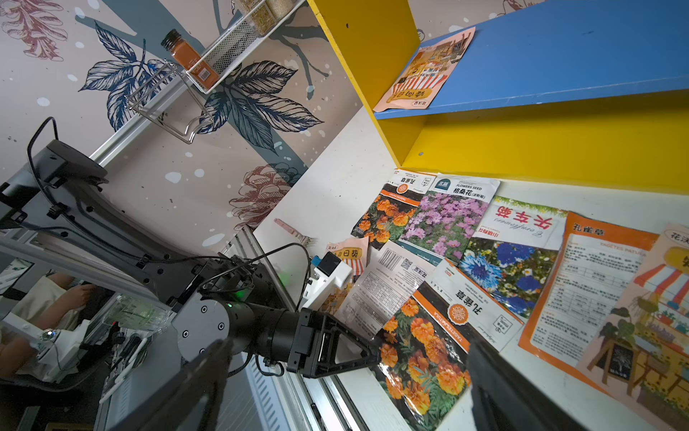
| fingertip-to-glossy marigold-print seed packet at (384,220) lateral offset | Right by 0.073 m. |
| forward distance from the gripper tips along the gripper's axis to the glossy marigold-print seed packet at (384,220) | 0.361 m. |
